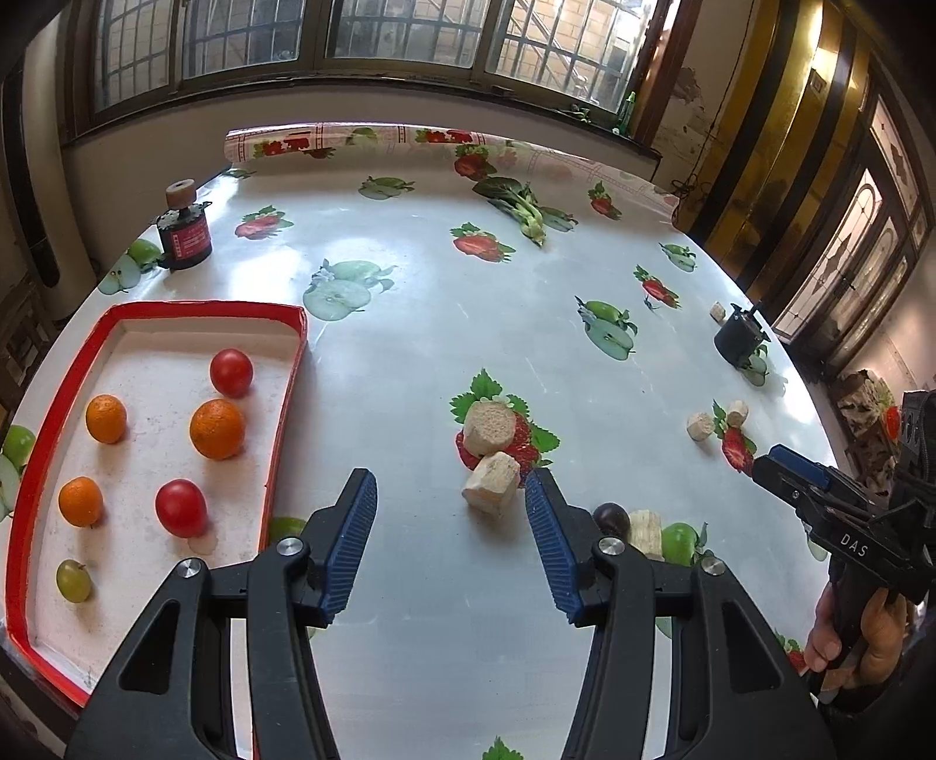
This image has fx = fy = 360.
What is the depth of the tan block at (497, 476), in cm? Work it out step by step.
Real size ≈ 3.6 cm
Opposite edges: (475, 508), (512, 458)
Size in pixels = √((512 − 475)² + (508 − 458)²) = 62 px
Distance from the camera = focal length × real size / size in pixels = 360 × 3.6 / 62 = 20.9 cm
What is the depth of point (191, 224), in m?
0.272
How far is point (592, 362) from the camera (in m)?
0.312
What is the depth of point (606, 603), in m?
0.061
